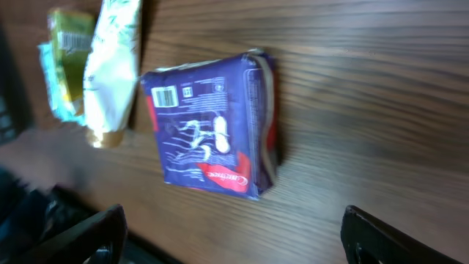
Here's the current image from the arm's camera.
the tube @ (111, 70) side relative to gripper (left/right): Left.
the purple pack @ (210, 100) sideways correction: Left 1.8 cm.
forward distance from the jaw tips along the tool axis to the teal packet @ (56, 105): 28.7 cm.
the teal packet @ (56, 105) lateral displacement from the fingertips: Left 28.5 cm.
